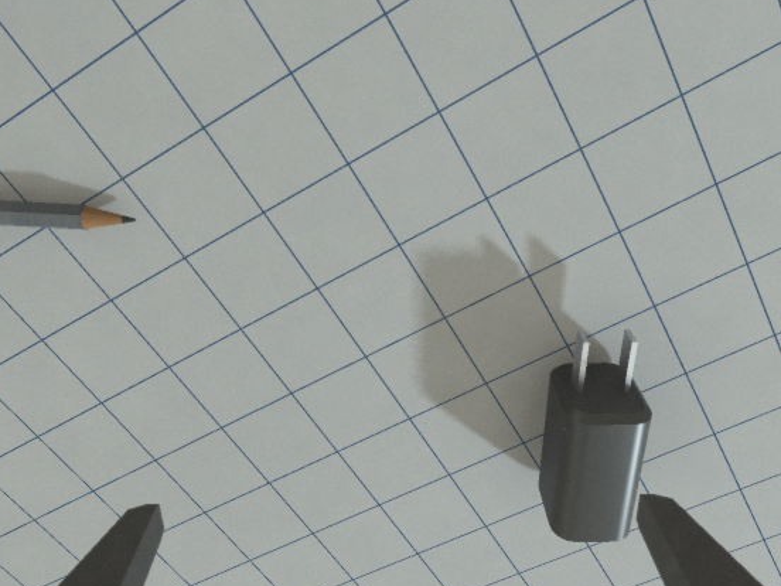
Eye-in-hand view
> Could you tell me how far to the left or right the charger is from the fingers? No need to be exact.
Right 0.05 m.
> how much further does the gripper need to advance to be level with the charger
No need to be exact.
Around 0.08 m.
> I need the offset from my fingertips to point (411, 232) along my own left/right, up/down and forward/back axes. No need to be exact.
Right 0.01 m; up 0.00 m; forward 0.10 m.
> If the gripper were to line up with point (309, 456), would it shift left or right?
Left.
> In the approach direction, what's the distance between the fingertips and point (309, 456)? No need to be exact.
Around 0.10 m.
